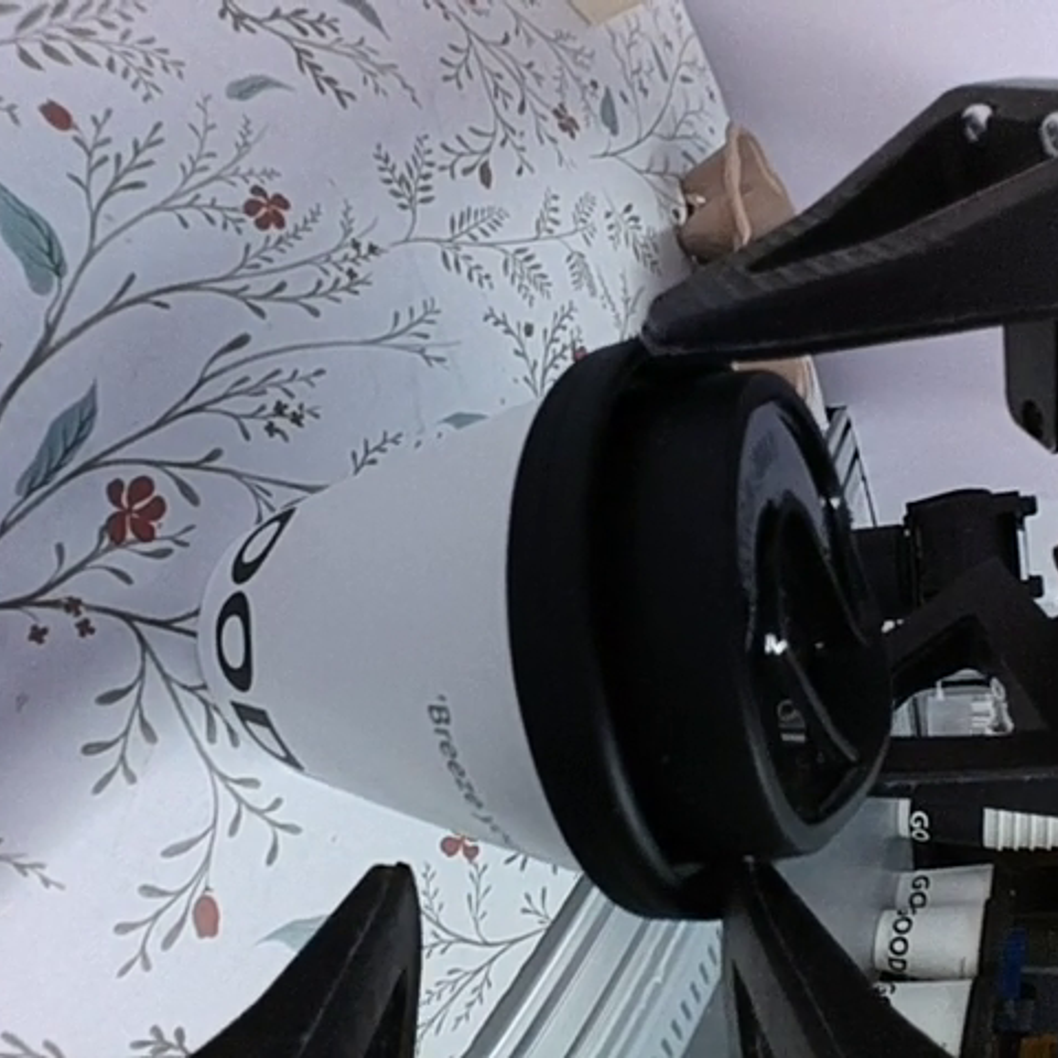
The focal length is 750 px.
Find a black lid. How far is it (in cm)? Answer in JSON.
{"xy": [699, 666], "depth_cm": 7.6}
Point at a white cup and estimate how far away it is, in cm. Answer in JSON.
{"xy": [931, 946], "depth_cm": 55.6}
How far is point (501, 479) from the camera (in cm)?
8.8
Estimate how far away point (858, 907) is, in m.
0.548
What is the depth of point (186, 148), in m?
0.156
